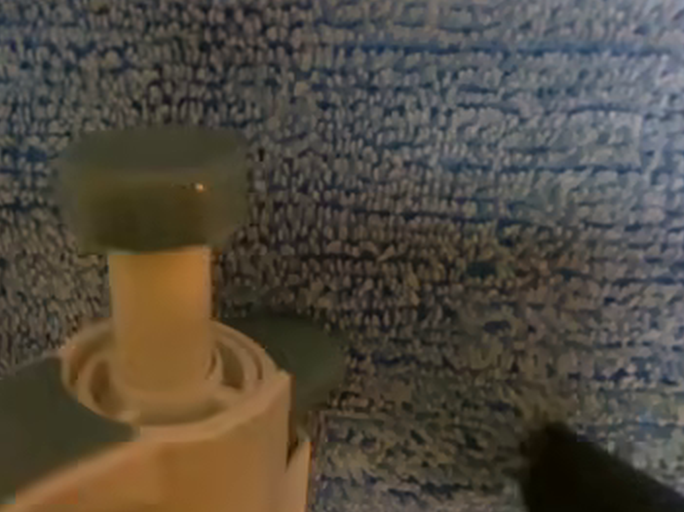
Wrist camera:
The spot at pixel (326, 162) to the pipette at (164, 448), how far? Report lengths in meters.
~0.040 m
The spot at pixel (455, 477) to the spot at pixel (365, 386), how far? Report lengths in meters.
~0.022 m
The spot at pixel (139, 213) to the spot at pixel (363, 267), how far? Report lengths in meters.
~0.037 m
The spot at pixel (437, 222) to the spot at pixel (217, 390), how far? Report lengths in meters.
~0.037 m
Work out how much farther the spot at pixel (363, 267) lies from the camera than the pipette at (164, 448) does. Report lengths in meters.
~0.025 m
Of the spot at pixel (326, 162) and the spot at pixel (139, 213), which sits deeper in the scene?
the spot at pixel (326, 162)
